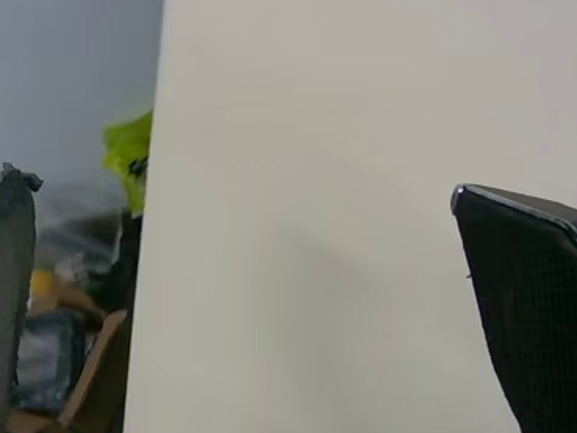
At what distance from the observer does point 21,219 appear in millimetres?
89

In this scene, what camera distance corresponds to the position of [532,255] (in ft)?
0.269

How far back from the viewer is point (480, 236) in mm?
98

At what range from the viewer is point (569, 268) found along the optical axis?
0.243 feet

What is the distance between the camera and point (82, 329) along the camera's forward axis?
911 mm

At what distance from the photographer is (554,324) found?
3.04 inches

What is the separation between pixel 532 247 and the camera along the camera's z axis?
82 mm

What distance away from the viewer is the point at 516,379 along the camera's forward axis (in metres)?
0.086

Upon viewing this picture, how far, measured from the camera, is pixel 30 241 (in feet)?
0.311
